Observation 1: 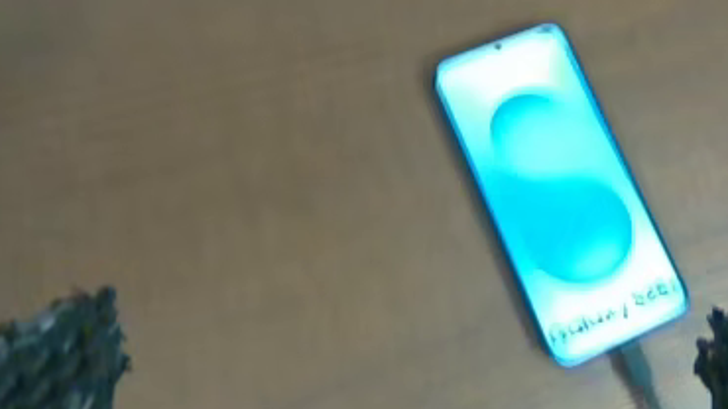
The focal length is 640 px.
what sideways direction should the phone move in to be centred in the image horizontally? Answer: left
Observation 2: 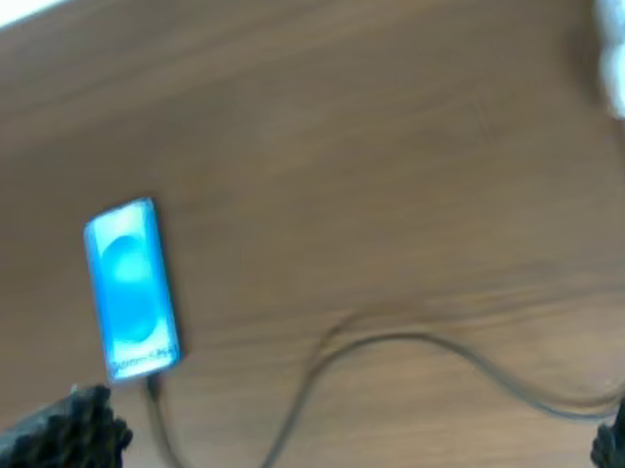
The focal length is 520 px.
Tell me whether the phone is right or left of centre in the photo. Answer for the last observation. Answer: left
